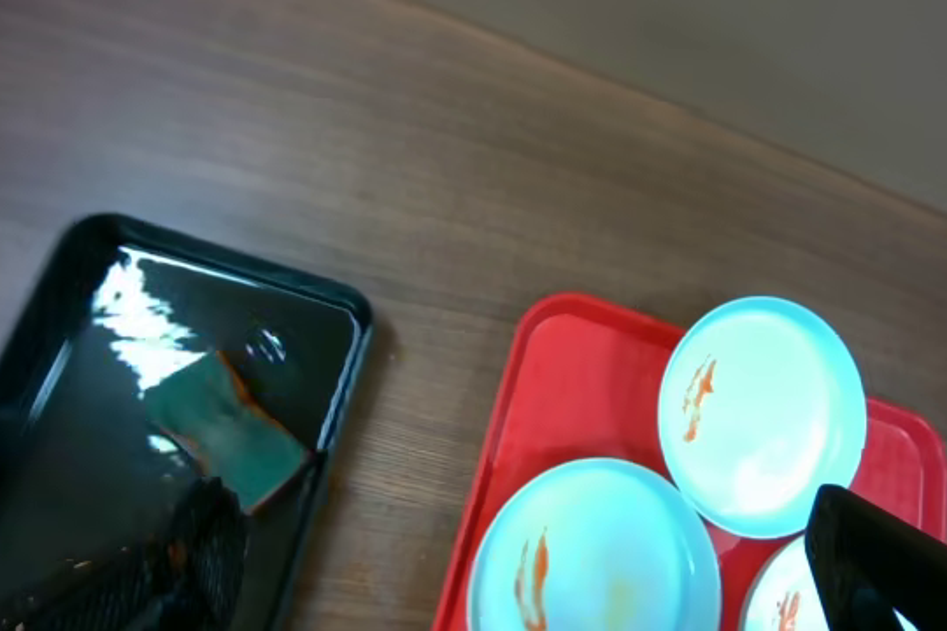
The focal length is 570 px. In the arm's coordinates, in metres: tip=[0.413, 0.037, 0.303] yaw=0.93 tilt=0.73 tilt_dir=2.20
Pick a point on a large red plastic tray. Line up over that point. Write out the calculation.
Large red plastic tray: at (591, 349)
Going straight down, the gripper lands at: (407, 469)
Gap right in the picture ≈ 0.135 m
Gap up in the picture ≈ 0.090 m
Picture right, in the arm's axes = (cos(yaw), sin(yaw)) = (cos(0.93), sin(0.93)) = (0.598, 0.802)
Picture up, in the arm's axes = (-sin(yaw), cos(yaw)) = (-0.802, 0.598)
Move = gap right × picture right + gap up × picture up = 0.135 × (0.598, 0.802) + 0.090 × (-0.802, 0.598) = (0.009, 0.162) m
New position = tip + move = (0.413, 0.037) + (0.009, 0.162) = (0.422, 0.199) m
Length of the move = √(0.009² + 0.162²) = 0.162 m
Lined up before moving (within 0.02 m)? 0.162 ≥ 0.02, so no
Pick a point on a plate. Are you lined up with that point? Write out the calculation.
Plate: at (597, 554)
Going straight down, the gripper lands at: (407, 469)
Gap right in the picture ≈ 0.136 m
Gap up in the picture ≈ -0.059 m
Picture right, in the arm's axes = (cos(yaw), sin(yaw)) = (cos(0.93), sin(0.93)) = (0.598, 0.802)
Picture up, in the arm's axes = (-sin(yaw), cos(yaw)) = (-0.802, 0.598)
Move = gap right × picture right + gap up × picture up = 0.136 × (0.598, 0.802) + (-0.059) × (-0.802, 0.598) = (0.129, 0.074) m
New position = tip + move = (0.413, 0.037) + (0.129, 0.074) = (0.542, 0.111) m
Length of the move = √(0.129² + 0.074²) = 0.149 m
Lined up (within 0.02 m)? 0.149 ≥ 0.02, so no
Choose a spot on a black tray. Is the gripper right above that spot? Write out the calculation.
Black tray: at (148, 298)
Going straight down, the gripper lands at: (407, 469)
Gap right in the picture ≈ -0.172 m
Gap up in the picture ≈ 0.107 m
Picture right, in the arm's axes = (cos(yaw), sin(yaw)) = (cos(0.93), sin(0.93)) = (0.598, 0.802)
Picture up, in the arm's axes = (-sin(yaw), cos(yaw)) = (-0.802, 0.598)
Move = gap right × picture right + gap up × picture up = -0.172 × (0.598, 0.802) + 0.107 × (-0.802, 0.598) = (-0.189, -0.074) m
New position = tip + move = (0.413, 0.037) + (-0.189, -0.074) = (0.224, -0.037) m
Length of the move = √((-0.189)² + (-0.074)²) = 0.203 m
Lined up (within 0.02 m)? 0.203 ≥ 0.02, so no
